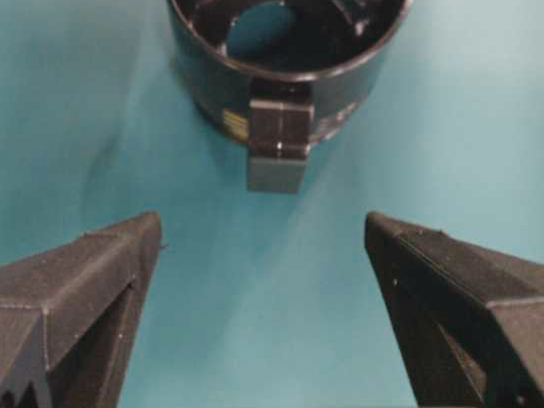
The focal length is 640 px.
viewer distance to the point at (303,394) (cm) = 20.4
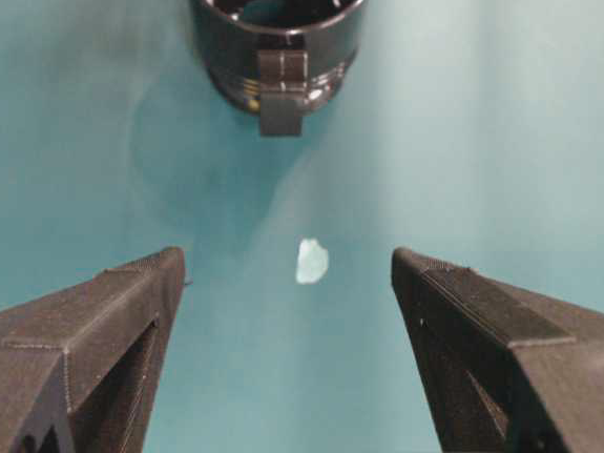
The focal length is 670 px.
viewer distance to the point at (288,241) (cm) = 26.7
